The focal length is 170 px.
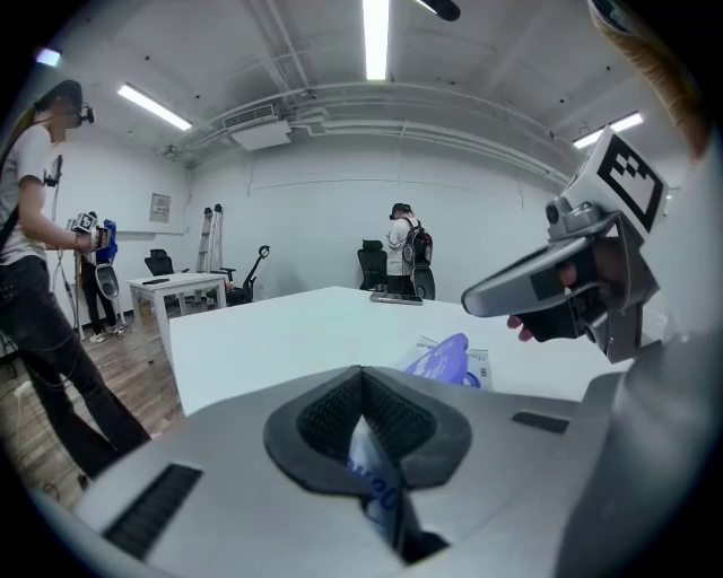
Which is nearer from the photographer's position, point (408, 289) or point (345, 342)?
point (345, 342)

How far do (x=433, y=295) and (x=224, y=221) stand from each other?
384.3cm

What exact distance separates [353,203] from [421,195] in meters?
1.137

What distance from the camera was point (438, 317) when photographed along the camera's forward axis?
1.265 ft

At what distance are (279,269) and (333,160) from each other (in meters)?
2.089

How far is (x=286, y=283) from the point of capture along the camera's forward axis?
2.831 metres

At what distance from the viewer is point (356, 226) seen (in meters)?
2.650

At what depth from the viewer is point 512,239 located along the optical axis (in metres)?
2.488

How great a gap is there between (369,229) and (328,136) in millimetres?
1915

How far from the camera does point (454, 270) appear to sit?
265.9 cm

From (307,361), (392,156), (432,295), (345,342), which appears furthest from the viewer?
(392,156)

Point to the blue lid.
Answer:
(444, 358)

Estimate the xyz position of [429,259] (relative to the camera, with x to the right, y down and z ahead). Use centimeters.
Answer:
(82.8, -32.2, 195.7)

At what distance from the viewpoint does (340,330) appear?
300mm

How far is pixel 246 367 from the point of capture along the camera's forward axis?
0.165m

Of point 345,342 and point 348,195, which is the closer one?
point 345,342

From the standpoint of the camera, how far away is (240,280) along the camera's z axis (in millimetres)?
2844

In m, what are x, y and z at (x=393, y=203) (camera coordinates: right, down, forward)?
(0.526, -1.324, 2.566)
